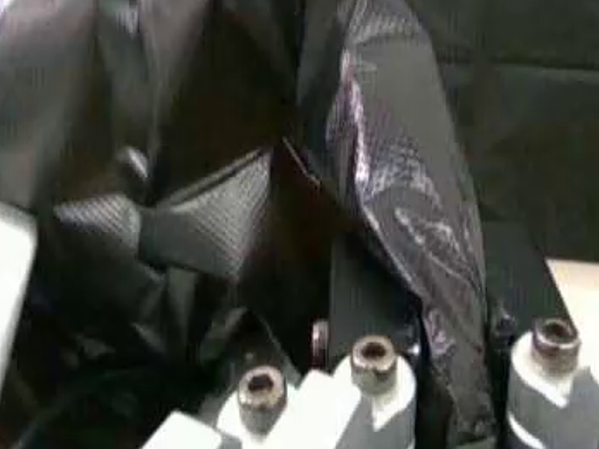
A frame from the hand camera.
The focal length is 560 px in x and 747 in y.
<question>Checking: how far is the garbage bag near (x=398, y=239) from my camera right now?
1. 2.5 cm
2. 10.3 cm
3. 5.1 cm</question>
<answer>2</answer>
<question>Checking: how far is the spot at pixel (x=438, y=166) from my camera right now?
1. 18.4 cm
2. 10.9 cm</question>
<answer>2</answer>
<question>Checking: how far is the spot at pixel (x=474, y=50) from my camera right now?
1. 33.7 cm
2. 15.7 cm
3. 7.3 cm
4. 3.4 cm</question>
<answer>1</answer>
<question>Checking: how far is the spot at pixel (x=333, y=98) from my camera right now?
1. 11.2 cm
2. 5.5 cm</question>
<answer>1</answer>
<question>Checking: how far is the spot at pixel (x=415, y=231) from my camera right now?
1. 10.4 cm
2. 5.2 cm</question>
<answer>1</answer>
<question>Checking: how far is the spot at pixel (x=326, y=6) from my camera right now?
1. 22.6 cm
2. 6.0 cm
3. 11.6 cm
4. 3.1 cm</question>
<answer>3</answer>
